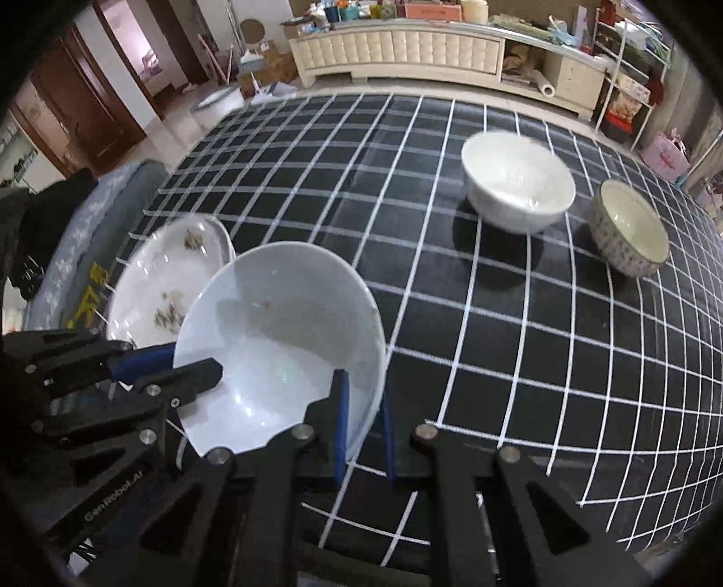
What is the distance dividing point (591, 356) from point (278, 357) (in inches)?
9.52

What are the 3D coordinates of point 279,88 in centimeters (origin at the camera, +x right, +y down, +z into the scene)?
(-48.8, -127.4, 118.5)

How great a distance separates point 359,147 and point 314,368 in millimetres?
278

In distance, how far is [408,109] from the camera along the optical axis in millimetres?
325

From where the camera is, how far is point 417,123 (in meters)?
0.307

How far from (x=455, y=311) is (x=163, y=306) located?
0.272 metres

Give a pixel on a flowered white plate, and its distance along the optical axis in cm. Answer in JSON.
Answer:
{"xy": [171, 280], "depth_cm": 23.4}

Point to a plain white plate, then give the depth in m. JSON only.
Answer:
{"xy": [280, 342], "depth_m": 0.145}

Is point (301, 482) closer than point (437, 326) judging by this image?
Yes

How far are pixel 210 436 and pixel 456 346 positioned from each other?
6.84 inches

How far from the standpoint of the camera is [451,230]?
0.236 metres

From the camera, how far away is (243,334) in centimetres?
14.5

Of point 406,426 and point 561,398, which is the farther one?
point 561,398

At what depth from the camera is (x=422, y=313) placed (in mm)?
210

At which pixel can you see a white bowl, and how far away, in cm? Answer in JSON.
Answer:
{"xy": [518, 180], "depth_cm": 22.7}

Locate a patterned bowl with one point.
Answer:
(630,225)

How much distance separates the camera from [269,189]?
0.293 meters

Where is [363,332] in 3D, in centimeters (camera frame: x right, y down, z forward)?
(0.0, 1.1, 12.0)

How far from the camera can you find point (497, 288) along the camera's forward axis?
20.8cm

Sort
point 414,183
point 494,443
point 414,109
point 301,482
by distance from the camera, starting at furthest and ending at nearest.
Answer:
point 414,109 > point 414,183 > point 494,443 > point 301,482

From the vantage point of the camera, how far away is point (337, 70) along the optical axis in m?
1.121
